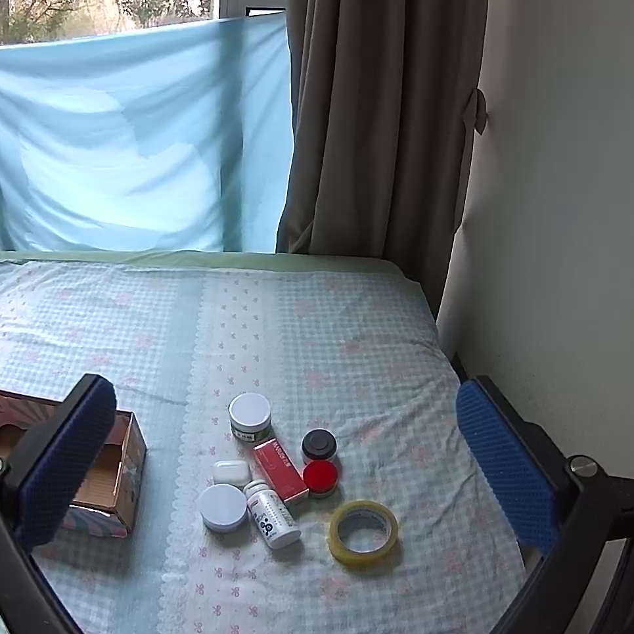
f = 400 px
(1) A point one quarter of the way from the white round lid toward the black jar located at (x=319, y=445) lies on which side of the white round lid, left or right?
Solution: right
(2) After a quarter turn clockwise of the image, which of the white bottle located at (x=273, y=516) or the white-lidded jar located at (x=251, y=415) lies closer to the left edge?
Solution: the white bottle
